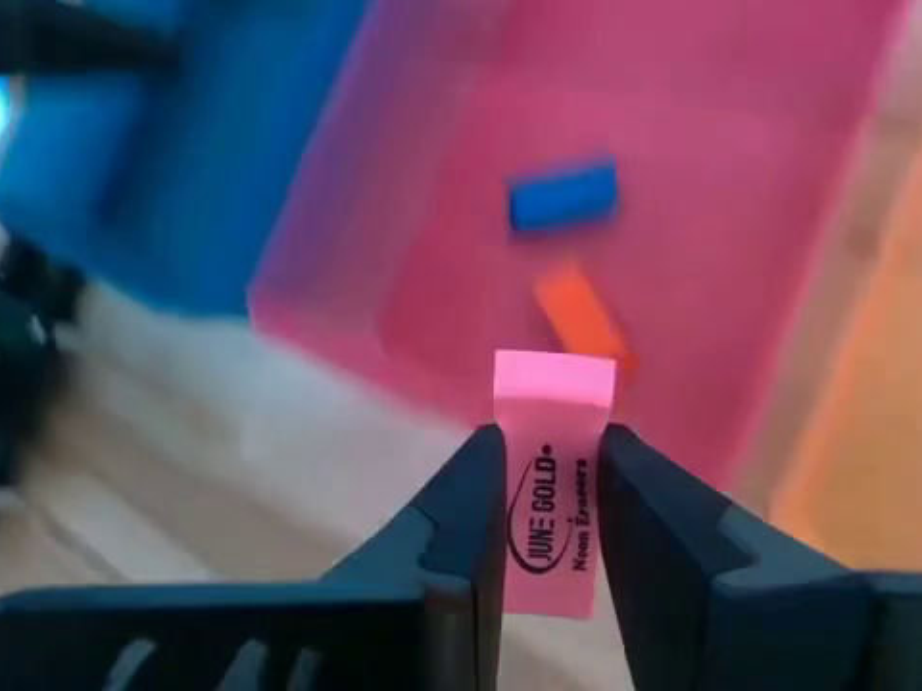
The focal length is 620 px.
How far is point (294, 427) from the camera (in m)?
0.310
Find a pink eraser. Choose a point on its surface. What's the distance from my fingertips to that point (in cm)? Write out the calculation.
Where the fingertips would meet: pixel (557, 453), depth ≈ 10.9 cm
Pink eraser: pixel (552, 503), depth ≈ 10.2 cm
Ahead = object depth − fingertip depth = 10.2 − 10.9 = -0.7 cm
Right of the fingertips ≈ -0.2 cm
Down from the fingertips ≈ 0.7 cm
Distance = √(ahead² + right² + down²) = √((-0.7)² + (-0.2)² + 0.7²) = 1.0 cm
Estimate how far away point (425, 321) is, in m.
0.290
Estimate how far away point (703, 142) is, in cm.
25.3
